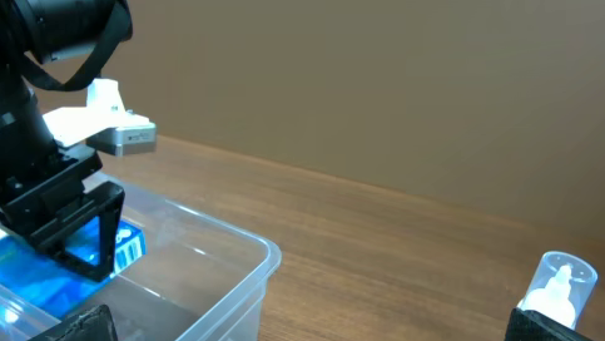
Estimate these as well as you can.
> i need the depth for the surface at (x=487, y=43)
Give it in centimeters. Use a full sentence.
In camera coordinates, the surface at (x=487, y=43) has a depth of 50.9 centimetres.
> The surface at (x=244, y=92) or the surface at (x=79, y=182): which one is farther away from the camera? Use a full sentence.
Seen from the camera, of the surface at (x=244, y=92) and the surface at (x=79, y=182) the further one is the surface at (x=244, y=92).
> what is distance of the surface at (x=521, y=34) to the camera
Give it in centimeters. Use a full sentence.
As far as I can tell, the surface at (x=521, y=34) is 49.2 centimetres from the camera.
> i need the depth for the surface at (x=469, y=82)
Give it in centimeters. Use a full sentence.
The surface at (x=469, y=82) sits 53.4 centimetres from the camera.
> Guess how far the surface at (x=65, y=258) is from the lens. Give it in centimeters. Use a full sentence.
The surface at (x=65, y=258) is at a depth of 27.2 centimetres.
